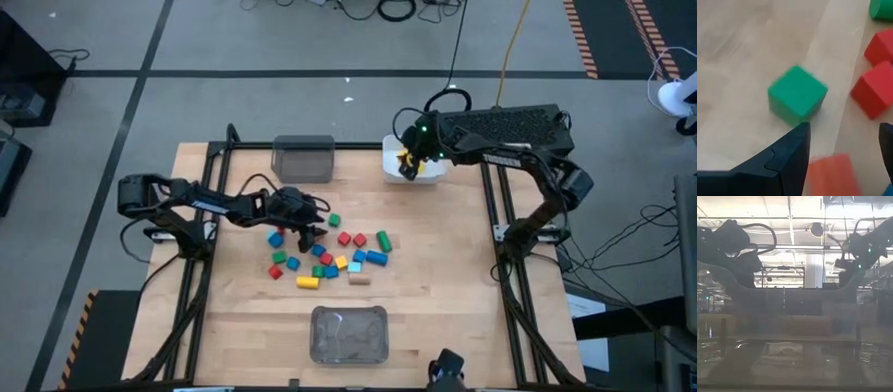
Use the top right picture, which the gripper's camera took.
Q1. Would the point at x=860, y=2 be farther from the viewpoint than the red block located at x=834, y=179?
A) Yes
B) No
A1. A

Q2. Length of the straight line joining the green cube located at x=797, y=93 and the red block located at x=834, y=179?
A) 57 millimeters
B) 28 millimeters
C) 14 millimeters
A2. A

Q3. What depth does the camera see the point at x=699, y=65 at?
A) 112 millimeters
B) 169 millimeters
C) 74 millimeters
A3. B

